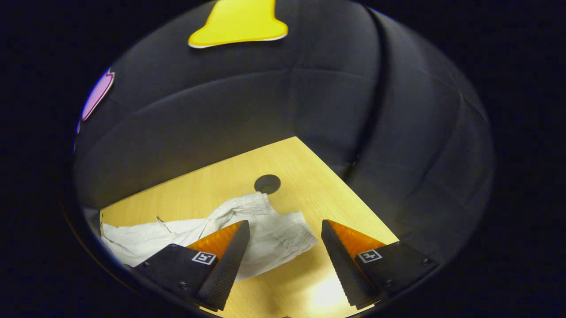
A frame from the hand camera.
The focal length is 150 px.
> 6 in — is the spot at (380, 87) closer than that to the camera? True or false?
False
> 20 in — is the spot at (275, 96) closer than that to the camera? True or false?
True
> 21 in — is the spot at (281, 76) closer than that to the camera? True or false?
True
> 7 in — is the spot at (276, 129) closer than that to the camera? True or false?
False
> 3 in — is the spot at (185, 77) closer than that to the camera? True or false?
False
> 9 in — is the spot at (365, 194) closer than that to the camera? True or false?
False
